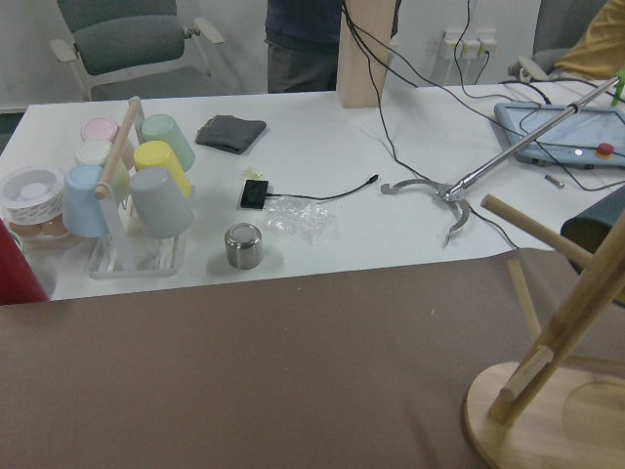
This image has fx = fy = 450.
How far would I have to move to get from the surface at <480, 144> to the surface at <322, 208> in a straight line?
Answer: Approximately 42.4cm.
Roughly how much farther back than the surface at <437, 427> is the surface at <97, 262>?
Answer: Approximately 26.8cm.
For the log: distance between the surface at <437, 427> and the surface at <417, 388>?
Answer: Approximately 4.2cm.
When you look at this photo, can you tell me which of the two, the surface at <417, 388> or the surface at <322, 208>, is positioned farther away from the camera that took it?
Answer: The surface at <322, 208>.
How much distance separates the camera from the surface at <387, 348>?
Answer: Approximately 50.3cm.
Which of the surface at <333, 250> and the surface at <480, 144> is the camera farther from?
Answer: The surface at <480, 144>.
